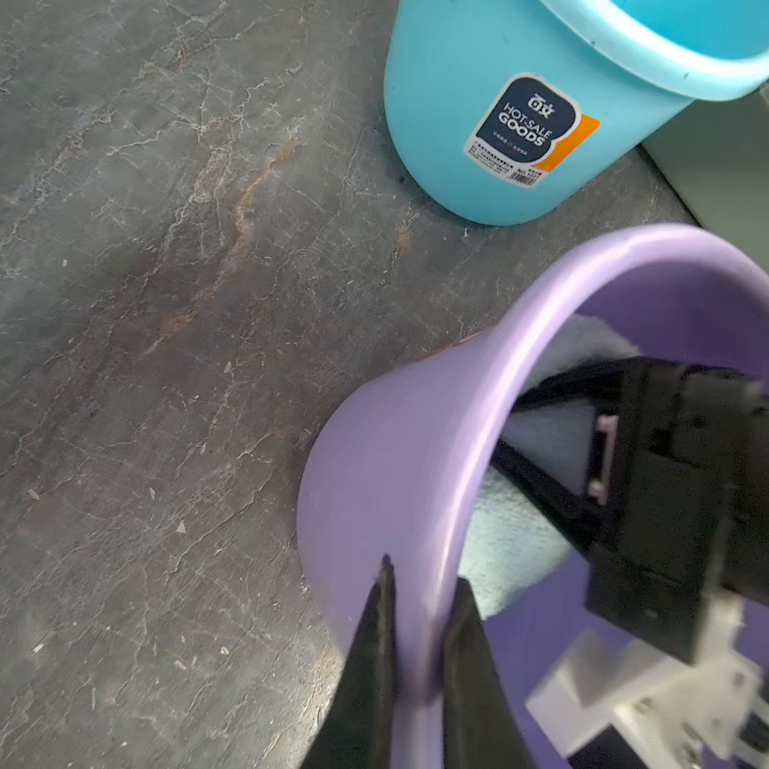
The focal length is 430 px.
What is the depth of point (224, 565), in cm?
24.5
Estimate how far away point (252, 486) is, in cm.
25.8
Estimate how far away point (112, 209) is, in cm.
26.2
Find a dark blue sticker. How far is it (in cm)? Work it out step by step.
Location: (530, 118)
Edges: (506, 155), (552, 89)
Size in the image = √((552 - 506)² + (155 - 89)²) = 80 px
True size ≈ 4.3 cm
Depth = focal length · true size / size in the image = 430 · 4.3 / 80 = 23.1 cm
